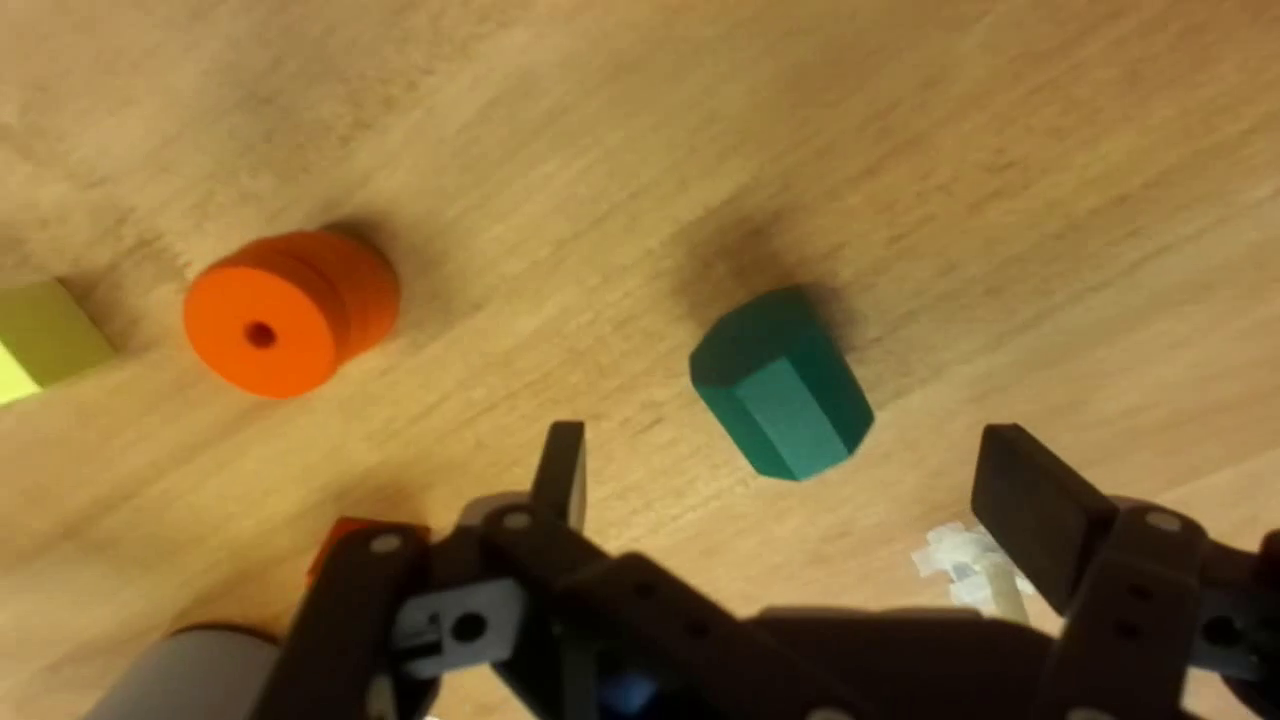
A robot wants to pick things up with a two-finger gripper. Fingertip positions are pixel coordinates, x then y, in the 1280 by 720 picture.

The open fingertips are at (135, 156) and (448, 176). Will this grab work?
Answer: No

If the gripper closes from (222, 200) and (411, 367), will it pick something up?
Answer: Yes

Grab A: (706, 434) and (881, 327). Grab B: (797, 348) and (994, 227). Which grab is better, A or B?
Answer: A

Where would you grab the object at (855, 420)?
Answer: [[688, 413], [872, 316]]

